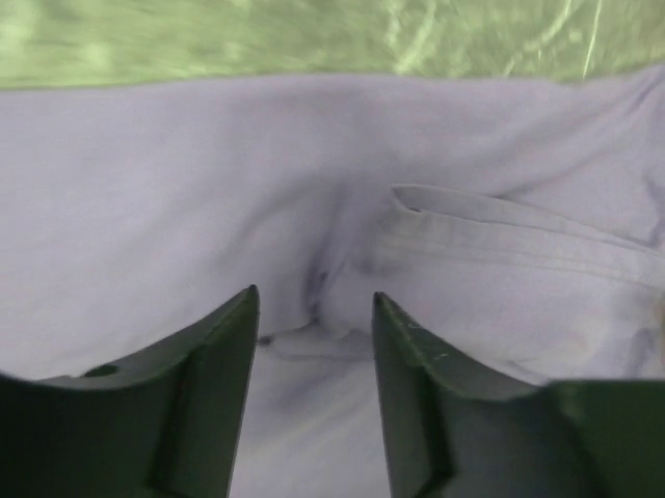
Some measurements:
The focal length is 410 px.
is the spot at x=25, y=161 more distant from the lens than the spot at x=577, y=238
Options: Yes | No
No
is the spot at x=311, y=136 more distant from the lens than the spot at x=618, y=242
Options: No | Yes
No
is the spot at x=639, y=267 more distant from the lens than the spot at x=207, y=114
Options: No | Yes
Yes
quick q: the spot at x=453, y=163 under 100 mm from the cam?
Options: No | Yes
No
